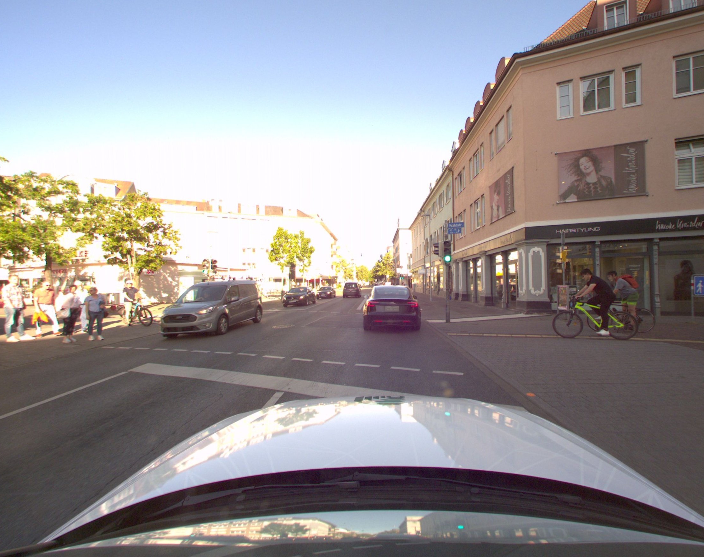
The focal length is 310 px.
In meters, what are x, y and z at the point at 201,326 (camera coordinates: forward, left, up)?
(9.75, 4.53, -1.45)

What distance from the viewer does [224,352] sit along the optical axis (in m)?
7.61

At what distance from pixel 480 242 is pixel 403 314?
39.7ft

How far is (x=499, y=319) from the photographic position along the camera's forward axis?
37.7ft

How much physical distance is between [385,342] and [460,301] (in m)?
16.0

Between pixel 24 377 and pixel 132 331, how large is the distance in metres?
6.61

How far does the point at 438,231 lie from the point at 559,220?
62.7 feet

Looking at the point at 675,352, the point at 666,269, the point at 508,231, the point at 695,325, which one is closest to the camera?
the point at 675,352

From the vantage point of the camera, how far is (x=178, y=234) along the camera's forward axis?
24032 millimetres

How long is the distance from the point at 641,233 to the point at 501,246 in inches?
221

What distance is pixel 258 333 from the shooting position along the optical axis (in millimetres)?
10376

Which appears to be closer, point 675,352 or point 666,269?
point 675,352

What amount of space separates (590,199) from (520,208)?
2594 millimetres

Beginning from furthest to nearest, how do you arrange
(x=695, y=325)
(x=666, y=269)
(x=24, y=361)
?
(x=666, y=269), (x=695, y=325), (x=24, y=361)

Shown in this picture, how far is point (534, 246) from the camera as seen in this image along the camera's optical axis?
12.8 m

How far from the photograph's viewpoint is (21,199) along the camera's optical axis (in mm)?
10906

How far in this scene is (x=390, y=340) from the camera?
8.12 m

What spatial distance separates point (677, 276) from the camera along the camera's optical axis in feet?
35.9

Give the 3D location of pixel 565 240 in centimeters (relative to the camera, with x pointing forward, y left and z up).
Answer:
(1230, -901, 157)

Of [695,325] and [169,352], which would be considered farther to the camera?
[695,325]

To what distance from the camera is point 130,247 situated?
847 inches

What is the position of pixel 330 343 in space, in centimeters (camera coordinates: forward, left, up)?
(801, 53, -165)

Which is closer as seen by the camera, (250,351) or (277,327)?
(250,351)
